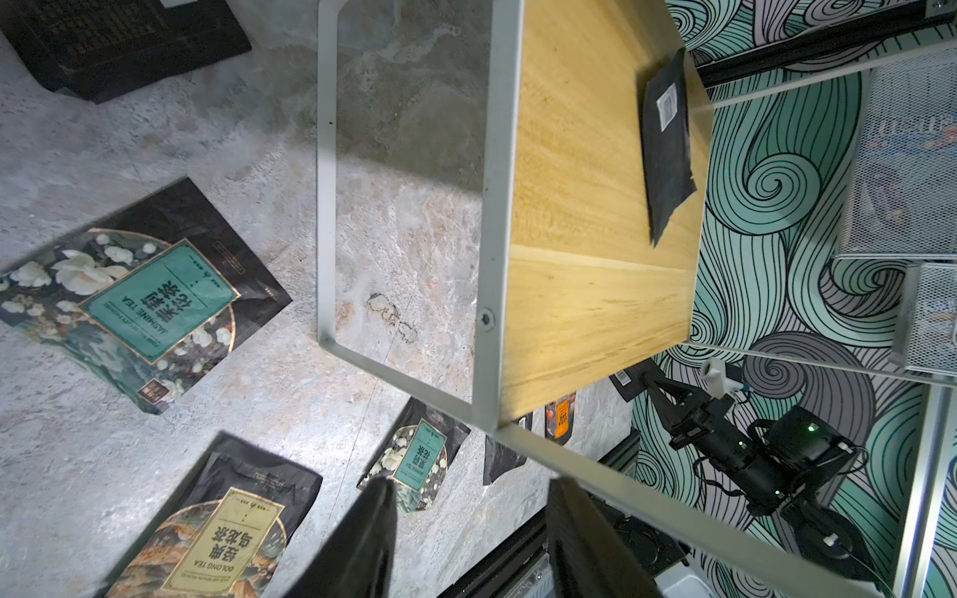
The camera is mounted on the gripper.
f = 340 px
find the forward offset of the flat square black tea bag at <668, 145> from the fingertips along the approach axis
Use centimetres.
Approx. 15.4 cm.
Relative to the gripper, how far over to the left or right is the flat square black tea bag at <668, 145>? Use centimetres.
Estimate: 11.6 cm to the right.
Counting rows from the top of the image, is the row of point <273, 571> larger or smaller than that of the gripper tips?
The row number is larger for point <273, 571>.
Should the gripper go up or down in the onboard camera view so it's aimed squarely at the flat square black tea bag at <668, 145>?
Go up to aim at the flat square black tea bag at <668, 145>.
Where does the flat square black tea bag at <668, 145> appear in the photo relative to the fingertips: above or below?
In the photo, the flat square black tea bag at <668, 145> is above the fingertips.
